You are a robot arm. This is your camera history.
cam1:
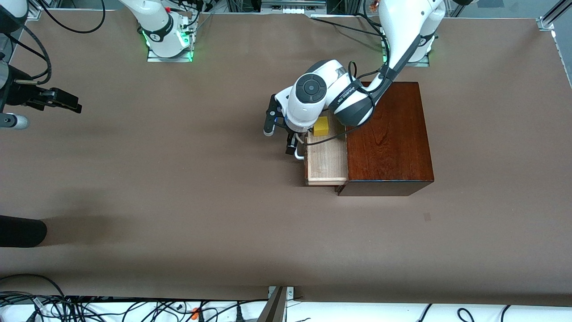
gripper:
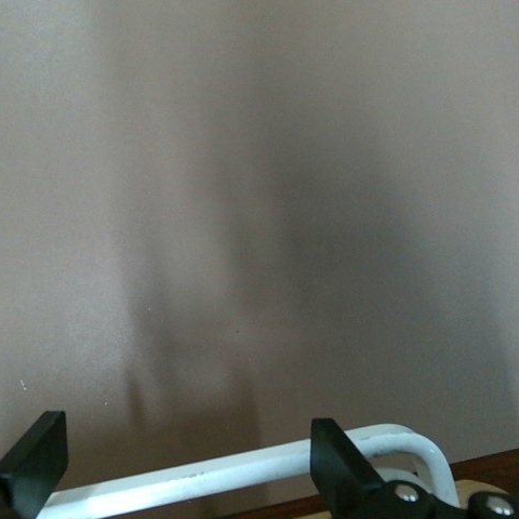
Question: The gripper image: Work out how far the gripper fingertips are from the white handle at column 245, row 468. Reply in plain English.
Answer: From the fingertips, the distance to the white handle at column 245, row 468 comes to 0.029 m.

